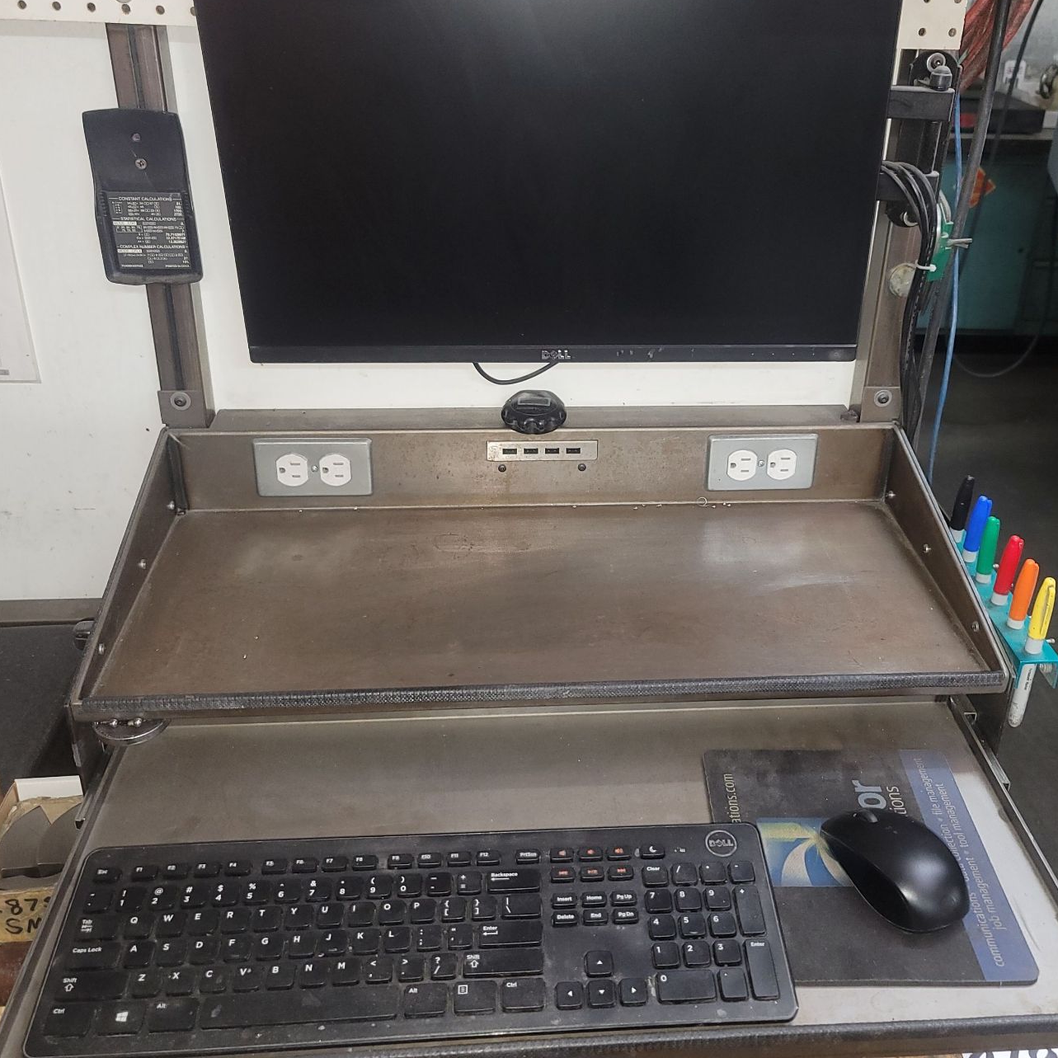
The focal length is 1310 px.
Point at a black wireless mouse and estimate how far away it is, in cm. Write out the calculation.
Pixel: (900, 868)
Edges: (831, 818), (963, 916)
Size in pixels = sqrt((963 - 831)^2 + (916 - 818)^2) = 164 px
Physical size: about 9.7 cm
Depth = focal length * physical size / size in pixels = 1310 * 9.7 / 164 = 77.5 cm
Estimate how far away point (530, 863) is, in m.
0.79
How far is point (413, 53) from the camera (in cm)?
84.7
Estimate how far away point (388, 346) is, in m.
0.94
